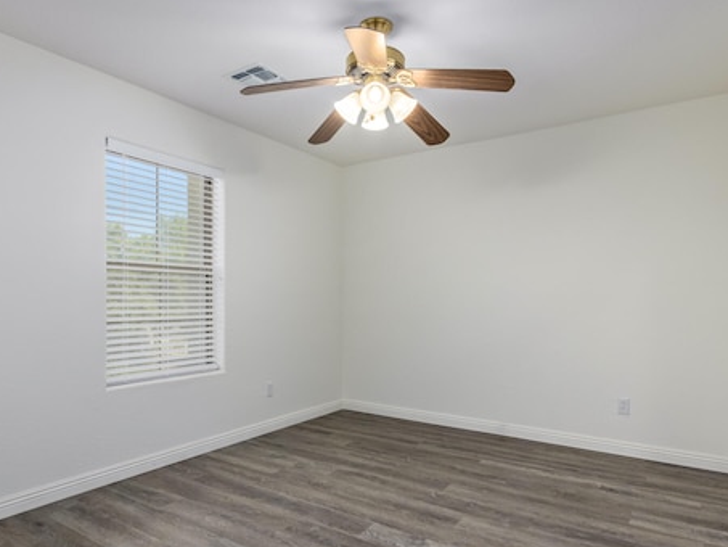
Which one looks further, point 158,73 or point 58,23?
point 158,73

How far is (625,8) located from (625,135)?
1.51 m

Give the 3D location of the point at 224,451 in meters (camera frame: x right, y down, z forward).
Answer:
(-1.05, 1.33, 3.74)

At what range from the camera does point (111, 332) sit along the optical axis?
3167 millimetres

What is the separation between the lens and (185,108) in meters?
3.65

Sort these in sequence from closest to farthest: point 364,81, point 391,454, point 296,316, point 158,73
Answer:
1. point 364,81
2. point 158,73
3. point 391,454
4. point 296,316

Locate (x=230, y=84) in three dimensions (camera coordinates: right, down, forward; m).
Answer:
(-0.86, -1.21, 3.30)

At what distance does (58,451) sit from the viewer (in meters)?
2.83

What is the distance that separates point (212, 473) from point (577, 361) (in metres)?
2.80

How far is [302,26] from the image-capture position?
2.62m

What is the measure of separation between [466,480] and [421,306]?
1841 mm

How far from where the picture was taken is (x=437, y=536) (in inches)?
96.0

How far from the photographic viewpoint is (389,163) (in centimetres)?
497

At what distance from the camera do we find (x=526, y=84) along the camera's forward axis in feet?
10.9

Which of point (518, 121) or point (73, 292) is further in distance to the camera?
point (518, 121)

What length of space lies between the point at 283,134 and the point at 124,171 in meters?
1.41

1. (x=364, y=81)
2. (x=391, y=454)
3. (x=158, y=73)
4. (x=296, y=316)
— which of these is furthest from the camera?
(x=296, y=316)

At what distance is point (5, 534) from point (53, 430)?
1.89 feet

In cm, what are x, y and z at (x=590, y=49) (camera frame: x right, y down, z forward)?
(125, -123, 289)

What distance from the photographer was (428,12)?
8.21ft

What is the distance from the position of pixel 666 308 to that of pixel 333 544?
2.82 meters

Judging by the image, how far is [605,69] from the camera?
3.14 meters

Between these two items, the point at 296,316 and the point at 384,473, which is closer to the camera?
the point at 384,473
